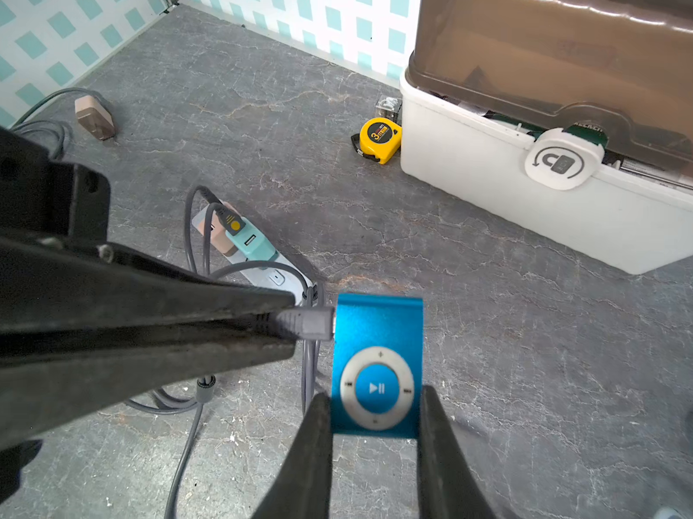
Q: Any idea how wide the yellow tape measure is?
A: 6.3 cm
Q: What's the distance to the yellow tape measure from the camera position?
A: 39.9 cm
Q: Determine whether the teal adapter or the brown lid is closer to the camera.
A: the brown lid
